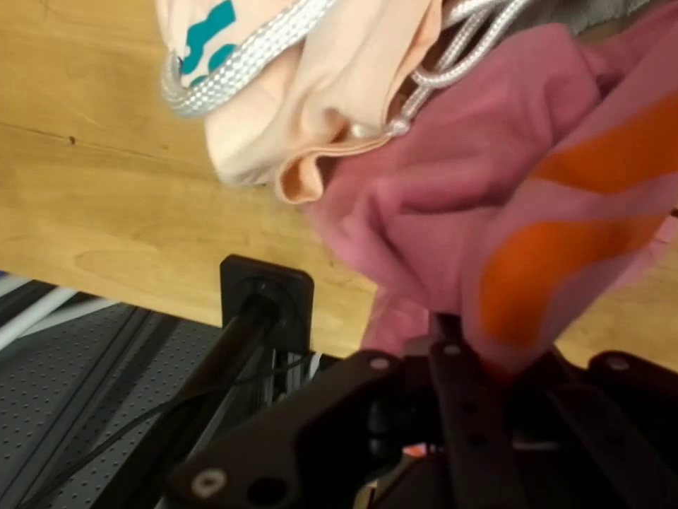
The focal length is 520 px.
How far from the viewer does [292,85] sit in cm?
23.2

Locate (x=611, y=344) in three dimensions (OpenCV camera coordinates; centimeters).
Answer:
(19.2, 6.4, 35.5)

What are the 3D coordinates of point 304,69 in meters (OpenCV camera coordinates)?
(-0.014, -0.079, 0.222)

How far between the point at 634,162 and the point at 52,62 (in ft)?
1.261

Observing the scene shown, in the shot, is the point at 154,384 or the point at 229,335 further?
the point at 154,384

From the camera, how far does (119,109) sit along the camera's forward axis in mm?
375

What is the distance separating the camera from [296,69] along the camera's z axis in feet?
0.754

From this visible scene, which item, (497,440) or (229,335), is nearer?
(497,440)

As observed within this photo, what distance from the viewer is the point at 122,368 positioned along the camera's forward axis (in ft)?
3.875

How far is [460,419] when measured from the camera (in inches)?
3.65

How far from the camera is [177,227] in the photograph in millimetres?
415

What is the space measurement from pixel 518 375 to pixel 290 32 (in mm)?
166

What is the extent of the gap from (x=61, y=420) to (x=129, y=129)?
28.00 inches

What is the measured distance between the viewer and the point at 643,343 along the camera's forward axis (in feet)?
1.141

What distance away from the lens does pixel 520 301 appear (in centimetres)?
12.3

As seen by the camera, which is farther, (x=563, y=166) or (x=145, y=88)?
(x=145, y=88)

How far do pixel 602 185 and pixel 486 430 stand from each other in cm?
6.9

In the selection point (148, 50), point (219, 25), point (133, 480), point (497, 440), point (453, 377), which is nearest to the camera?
point (497, 440)

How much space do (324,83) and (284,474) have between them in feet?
0.566

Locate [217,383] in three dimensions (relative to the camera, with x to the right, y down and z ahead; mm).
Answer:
(-77, 82, 335)

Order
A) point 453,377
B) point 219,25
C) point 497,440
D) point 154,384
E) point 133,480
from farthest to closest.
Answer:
point 154,384 > point 133,480 > point 219,25 > point 453,377 > point 497,440

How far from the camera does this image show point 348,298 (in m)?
0.402

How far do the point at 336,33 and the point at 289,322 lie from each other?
255mm
